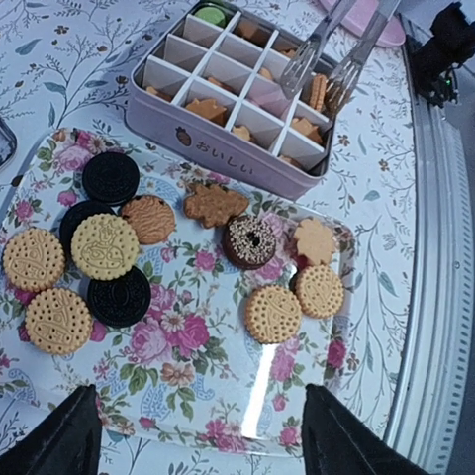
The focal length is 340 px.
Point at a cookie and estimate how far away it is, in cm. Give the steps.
Pixel: (104, 245)
Edges: (70, 247), (139, 247)
Apparent span = 139 - 70 = 69 px
Actual span ≈ 4.9 cm
Distance from the camera = focal length × actual span / apparent span = 340 × 4.9 / 69 = 24.1 cm
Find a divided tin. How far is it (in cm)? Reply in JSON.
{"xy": [223, 158], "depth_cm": 27.9}
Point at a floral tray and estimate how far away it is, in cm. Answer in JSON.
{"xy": [183, 396], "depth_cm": 22.9}
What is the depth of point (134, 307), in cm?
22.8
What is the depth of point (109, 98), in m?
0.297
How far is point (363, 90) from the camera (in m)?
0.408
